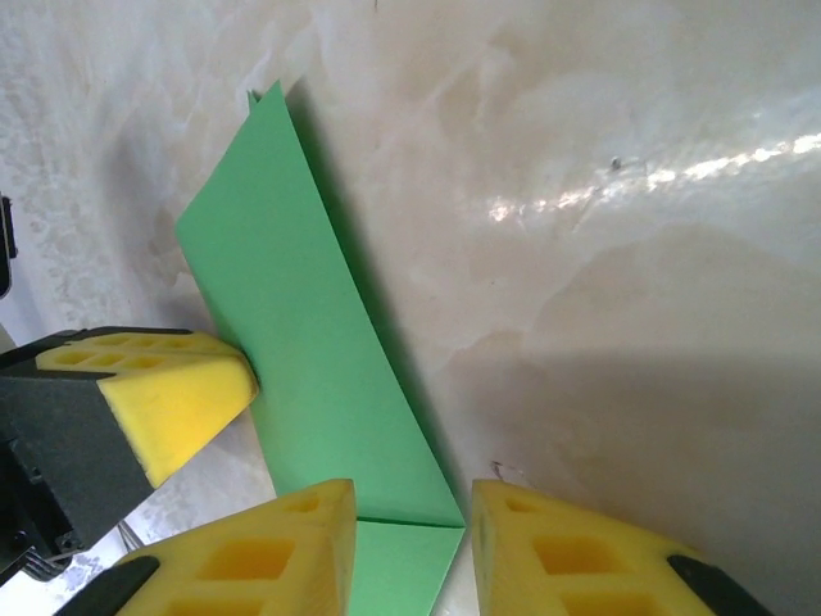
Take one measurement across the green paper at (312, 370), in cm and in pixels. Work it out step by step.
Actual size ~ 10.1 cm
Edge pixels: (223, 160), (376, 519)
Size in the image = sqrt((376 - 223)**2 + (519 - 160)**2) = 390 px
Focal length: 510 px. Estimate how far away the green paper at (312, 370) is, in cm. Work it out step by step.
Distance from the camera = focal length * actual size / size in the image = 510 * 10.1 / 390 = 13.2 cm
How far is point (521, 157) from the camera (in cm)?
7.2
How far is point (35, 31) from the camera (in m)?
0.229
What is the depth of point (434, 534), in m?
0.115
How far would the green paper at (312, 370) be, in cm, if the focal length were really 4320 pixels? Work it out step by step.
Distance from the camera = focal length * actual size / size in the image = 4320 * 10.1 / 390 = 111.9 cm
